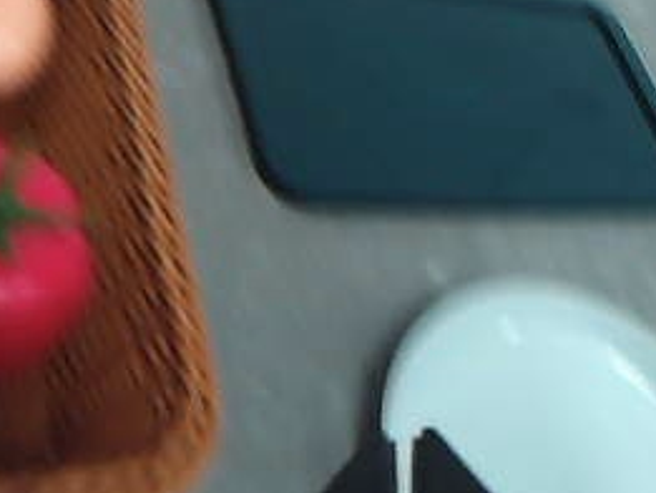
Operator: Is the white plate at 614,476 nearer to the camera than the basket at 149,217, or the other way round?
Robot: basket
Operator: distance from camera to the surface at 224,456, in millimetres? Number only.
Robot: 411
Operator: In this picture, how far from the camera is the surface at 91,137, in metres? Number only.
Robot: 0.409
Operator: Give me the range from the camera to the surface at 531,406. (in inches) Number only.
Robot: 18.9
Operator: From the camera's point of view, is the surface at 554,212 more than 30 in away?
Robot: no
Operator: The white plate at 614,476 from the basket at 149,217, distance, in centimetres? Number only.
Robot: 23.1
